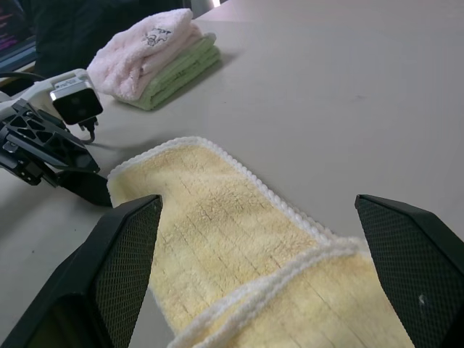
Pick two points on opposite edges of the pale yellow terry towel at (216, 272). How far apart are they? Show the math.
Actual span ≈ 12.7 cm
Endpoints: (155, 297), (327, 229)
Span in pixels = √((327 - 155)² + (297 - 229)²) = 185 px
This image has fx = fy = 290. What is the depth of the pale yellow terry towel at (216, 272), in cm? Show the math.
Distance from the camera = focal length · actual span / span in pixels = 290 · 12.7 / 185 = 19.9 cm
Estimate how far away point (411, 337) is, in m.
0.071
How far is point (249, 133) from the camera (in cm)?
30.0
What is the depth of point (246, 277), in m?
0.188
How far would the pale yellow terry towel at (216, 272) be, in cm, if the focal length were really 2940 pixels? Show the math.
Distance from the camera = focal length · actual span / span in pixels = 2940 · 12.7 / 185 = 201.8 cm
